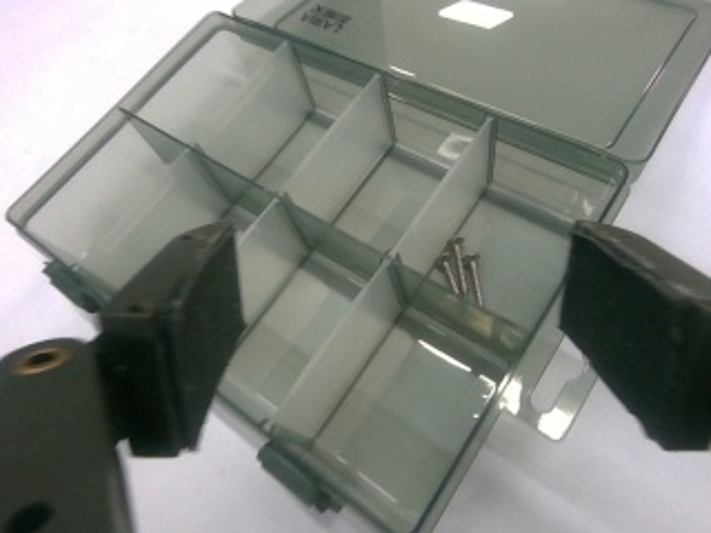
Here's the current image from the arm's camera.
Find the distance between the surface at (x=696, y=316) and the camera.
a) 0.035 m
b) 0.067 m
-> b
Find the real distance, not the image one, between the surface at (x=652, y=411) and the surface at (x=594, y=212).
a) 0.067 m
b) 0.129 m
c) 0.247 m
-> b
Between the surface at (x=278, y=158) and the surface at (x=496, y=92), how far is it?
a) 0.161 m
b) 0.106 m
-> b
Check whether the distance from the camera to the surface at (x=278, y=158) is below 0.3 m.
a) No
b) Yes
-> b
